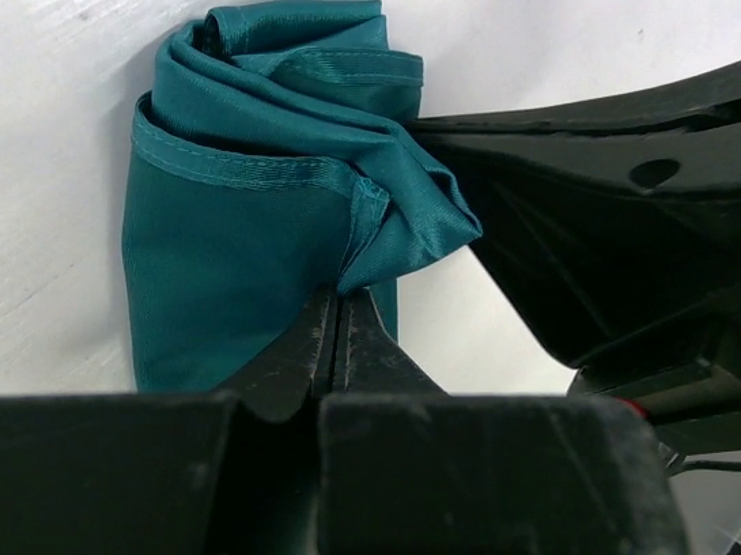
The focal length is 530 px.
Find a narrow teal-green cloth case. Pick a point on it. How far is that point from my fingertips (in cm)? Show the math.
Where the fingertips would meet: pixel (343, 294), depth ≈ 14.9 cm
Narrow teal-green cloth case: pixel (280, 181), depth ≈ 12.9 cm
Forward = object depth - fingertip depth = 12.9 - 14.9 = -2.0 cm
Right of the fingertips ≈ -1.4 cm
Down from the fingertips ≈ -2.9 cm
Straight-line distance = √(forward² + right² + down²) = √((-2.0)² + (-1.4)² + (-2.9)²) = 3.8 cm
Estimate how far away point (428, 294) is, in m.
0.217
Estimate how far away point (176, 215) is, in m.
0.130
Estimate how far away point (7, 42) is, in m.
0.113
